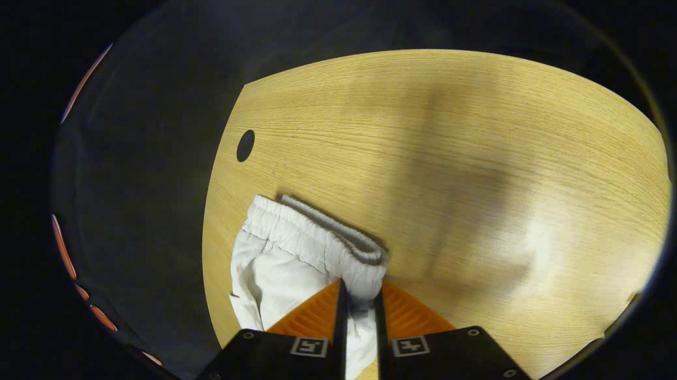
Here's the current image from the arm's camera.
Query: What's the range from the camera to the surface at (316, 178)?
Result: The depth is 212 mm.
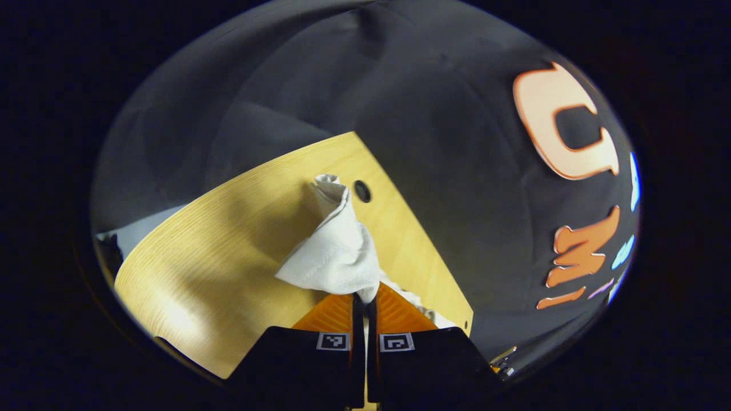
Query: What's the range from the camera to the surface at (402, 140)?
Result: The depth is 387 mm.
